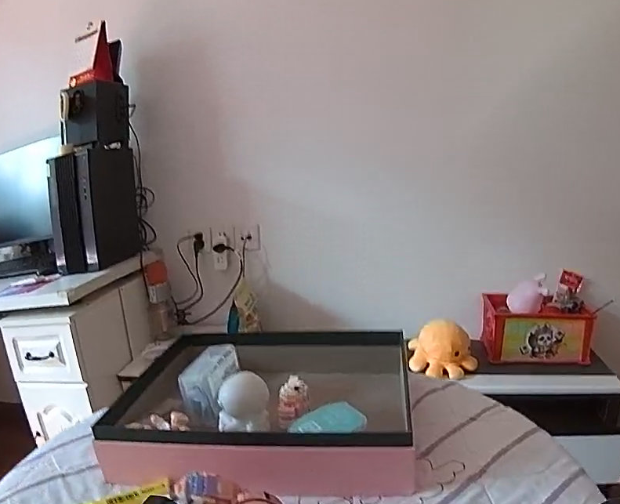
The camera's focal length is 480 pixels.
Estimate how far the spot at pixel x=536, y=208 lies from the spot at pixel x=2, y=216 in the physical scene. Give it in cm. 191.2 centimeters
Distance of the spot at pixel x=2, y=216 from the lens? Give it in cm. 160.5 centimeters
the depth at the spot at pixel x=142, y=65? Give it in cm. 159.6 centimeters
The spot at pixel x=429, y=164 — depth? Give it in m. 1.485 meters
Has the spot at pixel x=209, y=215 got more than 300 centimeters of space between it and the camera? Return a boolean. false
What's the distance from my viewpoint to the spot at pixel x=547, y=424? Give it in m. 1.154 meters
